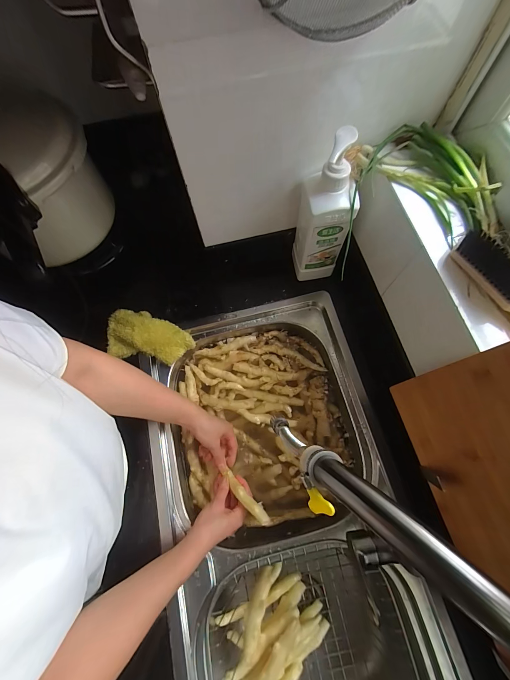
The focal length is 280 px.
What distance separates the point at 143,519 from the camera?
1.536ft

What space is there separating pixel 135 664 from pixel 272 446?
368mm

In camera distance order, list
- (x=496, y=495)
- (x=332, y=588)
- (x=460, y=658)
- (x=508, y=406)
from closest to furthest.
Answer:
(x=508, y=406) → (x=496, y=495) → (x=460, y=658) → (x=332, y=588)

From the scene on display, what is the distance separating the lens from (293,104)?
360mm

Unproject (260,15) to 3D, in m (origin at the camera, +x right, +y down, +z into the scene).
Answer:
(0.005, -0.302, 0.261)

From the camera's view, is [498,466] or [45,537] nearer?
[45,537]

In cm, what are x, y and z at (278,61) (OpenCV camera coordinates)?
(2.5, -29.9, 30.1)

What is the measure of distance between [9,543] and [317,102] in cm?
55.6

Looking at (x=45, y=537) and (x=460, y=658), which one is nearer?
(x=45, y=537)

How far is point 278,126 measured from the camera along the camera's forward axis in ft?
1.26

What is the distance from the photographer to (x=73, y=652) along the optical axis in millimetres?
292

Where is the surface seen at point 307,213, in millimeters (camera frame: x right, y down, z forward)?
(83, -199, 443)

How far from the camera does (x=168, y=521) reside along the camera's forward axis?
0.47 m

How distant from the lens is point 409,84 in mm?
378

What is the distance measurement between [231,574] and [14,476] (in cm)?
37.8

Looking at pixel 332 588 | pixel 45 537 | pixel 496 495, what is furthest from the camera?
pixel 332 588

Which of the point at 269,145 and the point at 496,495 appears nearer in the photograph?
the point at 496,495

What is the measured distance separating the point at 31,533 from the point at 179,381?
1.246ft

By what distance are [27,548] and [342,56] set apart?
571mm

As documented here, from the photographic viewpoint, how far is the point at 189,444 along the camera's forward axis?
558 mm

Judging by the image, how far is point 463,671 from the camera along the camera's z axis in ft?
1.31

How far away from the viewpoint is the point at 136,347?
54.7 cm

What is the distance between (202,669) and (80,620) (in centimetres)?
22.8
